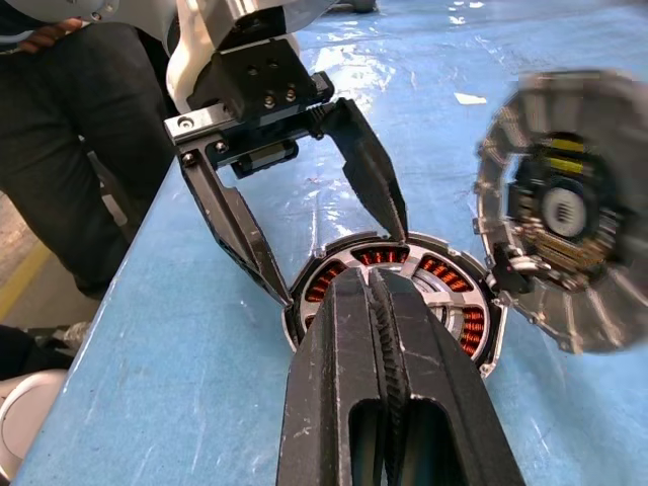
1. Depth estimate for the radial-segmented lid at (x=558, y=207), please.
It's 12.6 cm away.
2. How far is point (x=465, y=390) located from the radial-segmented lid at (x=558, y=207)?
approx 9.0 cm
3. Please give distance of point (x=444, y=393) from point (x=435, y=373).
About 0.4 cm.
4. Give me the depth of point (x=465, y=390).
Around 6.2 cm.
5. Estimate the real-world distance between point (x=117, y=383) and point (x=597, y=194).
Somewhere around 21.7 cm.
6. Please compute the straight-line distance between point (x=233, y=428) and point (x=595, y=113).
roughly 17.6 cm
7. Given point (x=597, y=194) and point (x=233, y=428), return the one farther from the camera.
Point (x=233, y=428) lies farther out.
